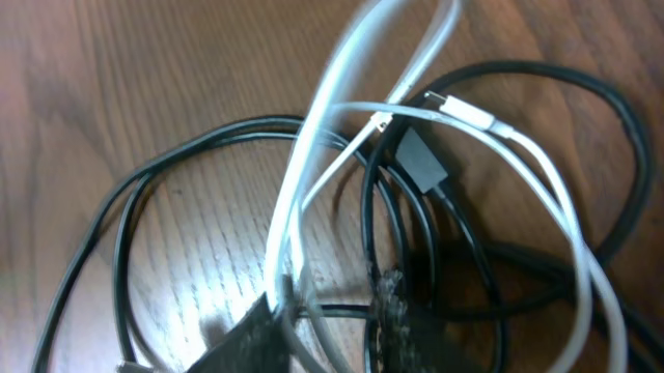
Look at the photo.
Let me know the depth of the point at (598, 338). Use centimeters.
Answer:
12 cm
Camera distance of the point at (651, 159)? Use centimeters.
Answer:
12 cm
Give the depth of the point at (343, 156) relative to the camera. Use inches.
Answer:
6 in
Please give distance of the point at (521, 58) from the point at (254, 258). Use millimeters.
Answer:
140 mm
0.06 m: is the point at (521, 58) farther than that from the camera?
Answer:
yes
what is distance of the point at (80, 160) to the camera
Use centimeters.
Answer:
19 cm
